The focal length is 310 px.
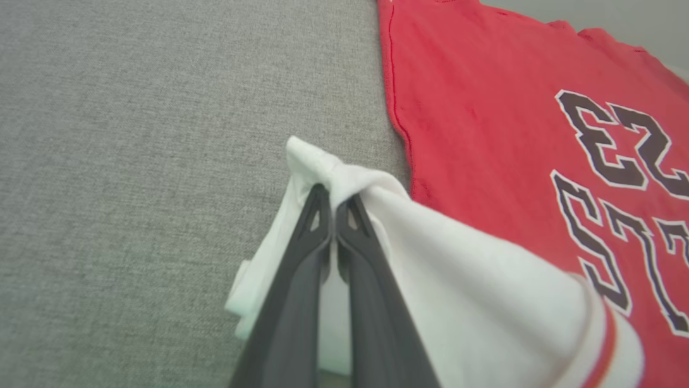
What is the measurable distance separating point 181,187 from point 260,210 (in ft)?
0.112

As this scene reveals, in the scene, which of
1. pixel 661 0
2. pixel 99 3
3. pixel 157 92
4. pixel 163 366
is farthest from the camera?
pixel 661 0

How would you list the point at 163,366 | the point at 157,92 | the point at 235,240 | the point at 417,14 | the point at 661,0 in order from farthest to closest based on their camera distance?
the point at 661,0
the point at 417,14
the point at 157,92
the point at 235,240
the point at 163,366

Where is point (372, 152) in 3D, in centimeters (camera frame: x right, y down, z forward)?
(1.4, -2.1, 15.5)

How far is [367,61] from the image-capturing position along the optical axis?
19.3cm

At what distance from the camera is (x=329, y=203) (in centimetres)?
9.1

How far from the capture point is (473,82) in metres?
0.207

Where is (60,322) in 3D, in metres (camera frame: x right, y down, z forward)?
(-0.092, 0.042, 0.094)

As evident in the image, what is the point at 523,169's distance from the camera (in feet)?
0.570

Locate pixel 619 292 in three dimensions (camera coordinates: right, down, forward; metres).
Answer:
(0.126, 0.045, 0.149)

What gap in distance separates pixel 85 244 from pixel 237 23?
6.05 inches

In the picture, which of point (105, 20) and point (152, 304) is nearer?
point (152, 304)

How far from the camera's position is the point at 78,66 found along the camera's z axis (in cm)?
14.1

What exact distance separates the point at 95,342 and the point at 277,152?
0.096 metres

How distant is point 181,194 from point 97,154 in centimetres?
4.3

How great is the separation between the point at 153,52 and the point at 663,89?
42.5 cm

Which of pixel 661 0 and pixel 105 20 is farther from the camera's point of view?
pixel 661 0

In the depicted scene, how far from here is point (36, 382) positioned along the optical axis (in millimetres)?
86

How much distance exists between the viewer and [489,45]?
24.6 cm

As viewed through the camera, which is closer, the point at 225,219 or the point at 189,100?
the point at 225,219

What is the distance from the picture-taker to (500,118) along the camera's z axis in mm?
193

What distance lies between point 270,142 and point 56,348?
0.106m

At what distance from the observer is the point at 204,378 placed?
0.321ft
